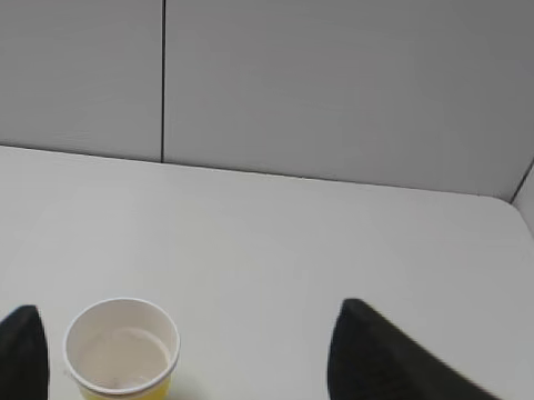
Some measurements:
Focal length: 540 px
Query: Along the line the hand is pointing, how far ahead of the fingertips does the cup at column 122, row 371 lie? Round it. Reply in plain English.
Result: 21 cm or so.
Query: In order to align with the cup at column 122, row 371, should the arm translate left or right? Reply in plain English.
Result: Left, no doubt.
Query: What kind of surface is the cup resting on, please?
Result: A plain, pale tabletop
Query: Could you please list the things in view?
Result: A cup, a pale tabletop, grey panels behind it, and the dark gripper fingers are in view.
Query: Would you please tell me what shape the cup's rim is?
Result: The cup's rim is round.
